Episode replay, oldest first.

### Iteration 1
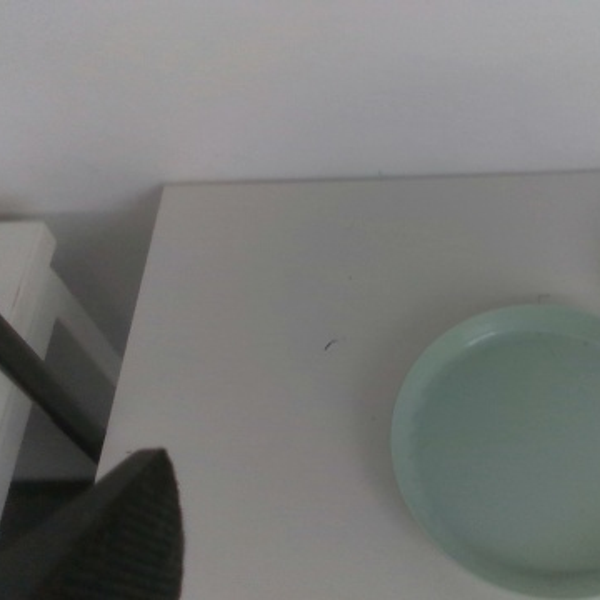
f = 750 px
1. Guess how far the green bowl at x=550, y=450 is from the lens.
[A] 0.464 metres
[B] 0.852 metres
[A] 0.464 metres

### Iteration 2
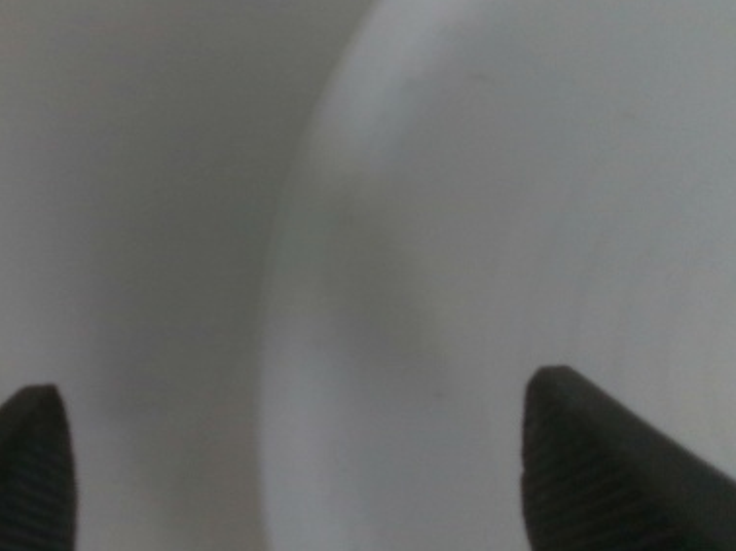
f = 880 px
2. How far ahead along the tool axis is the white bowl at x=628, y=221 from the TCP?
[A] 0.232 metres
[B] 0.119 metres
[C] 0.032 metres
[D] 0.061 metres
[C] 0.032 metres

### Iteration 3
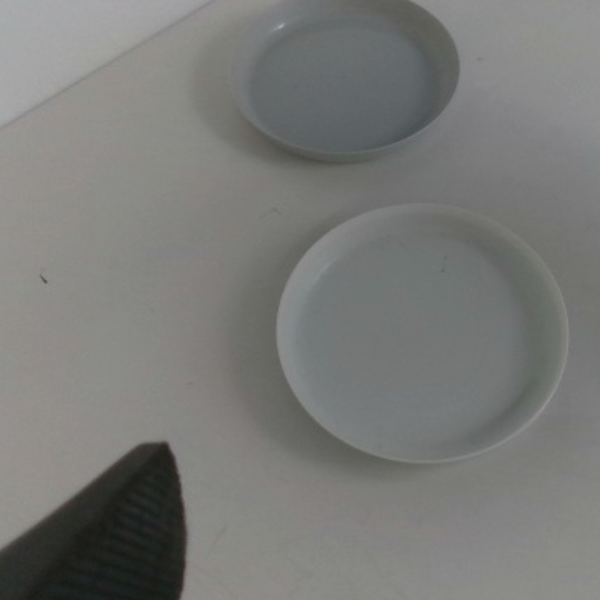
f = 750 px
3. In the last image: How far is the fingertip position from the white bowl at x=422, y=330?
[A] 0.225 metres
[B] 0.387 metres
[B] 0.387 metres

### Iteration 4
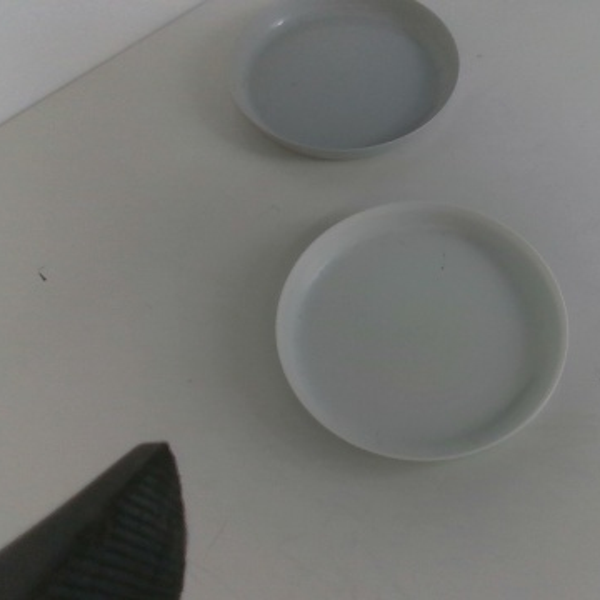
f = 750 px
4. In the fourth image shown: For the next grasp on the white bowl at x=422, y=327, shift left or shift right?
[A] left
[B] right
[B] right
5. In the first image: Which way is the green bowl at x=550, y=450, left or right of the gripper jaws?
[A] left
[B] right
[B] right
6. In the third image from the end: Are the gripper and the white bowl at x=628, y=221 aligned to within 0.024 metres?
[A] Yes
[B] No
[B] No
